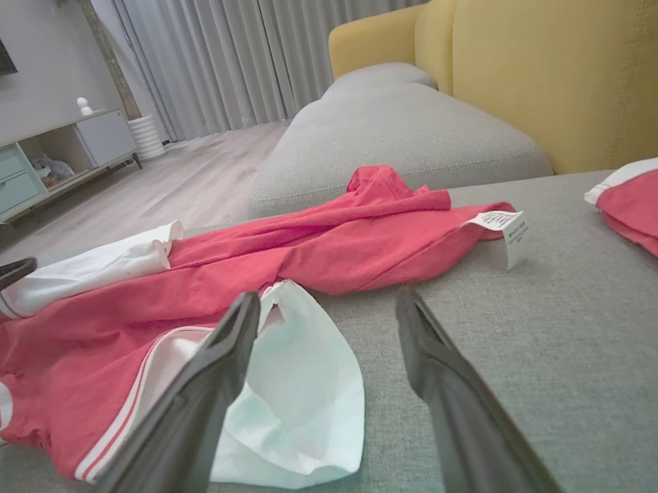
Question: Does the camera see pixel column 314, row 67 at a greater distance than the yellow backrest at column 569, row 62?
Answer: yep

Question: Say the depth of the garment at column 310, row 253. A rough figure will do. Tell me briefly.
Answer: Roughly 23 cm.

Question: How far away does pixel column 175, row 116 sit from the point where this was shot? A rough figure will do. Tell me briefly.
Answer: Maybe 368 cm.

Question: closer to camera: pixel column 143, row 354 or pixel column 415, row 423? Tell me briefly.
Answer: Pixel column 415, row 423 is nearer the lens.

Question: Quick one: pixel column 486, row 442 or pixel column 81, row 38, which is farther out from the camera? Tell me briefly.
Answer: It would be pixel column 81, row 38.

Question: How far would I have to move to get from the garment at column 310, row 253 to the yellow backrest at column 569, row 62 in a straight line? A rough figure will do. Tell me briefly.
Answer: Close to 57 cm.

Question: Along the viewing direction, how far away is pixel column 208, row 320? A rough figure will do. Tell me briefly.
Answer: I'd estimate 23 cm.

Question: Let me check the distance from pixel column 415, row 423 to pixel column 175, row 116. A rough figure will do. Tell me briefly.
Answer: Approximately 418 cm.

